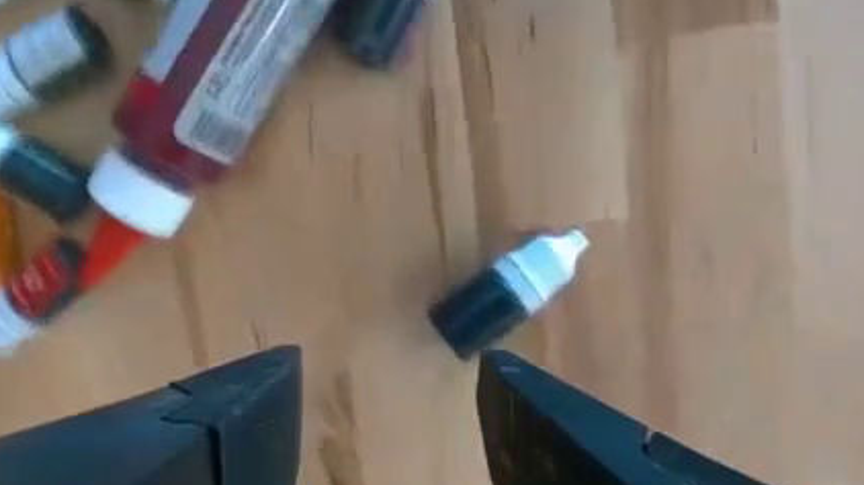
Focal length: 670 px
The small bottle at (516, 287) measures 0.02 meters across.
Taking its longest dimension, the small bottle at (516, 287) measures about 0.05 meters.
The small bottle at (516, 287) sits 0.18 meters from the camera.
